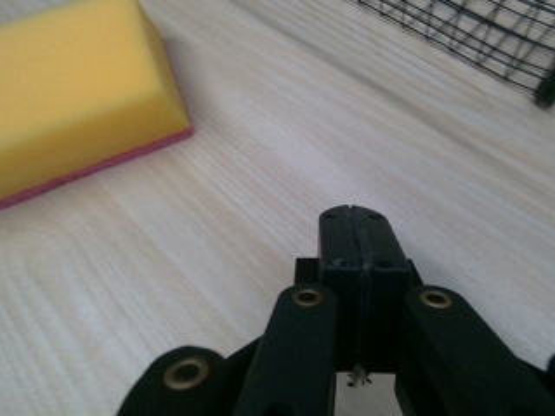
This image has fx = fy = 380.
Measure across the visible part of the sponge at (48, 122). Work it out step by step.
Actual span ~ 6.9 cm
Edge pixels: (13, 23), (69, 178)
Apparent span = sqrt((69 - 13)**2 + (178 - 23)**2) = 165 px
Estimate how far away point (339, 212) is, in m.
0.10
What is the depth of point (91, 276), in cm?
13.8
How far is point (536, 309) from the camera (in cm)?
12.0
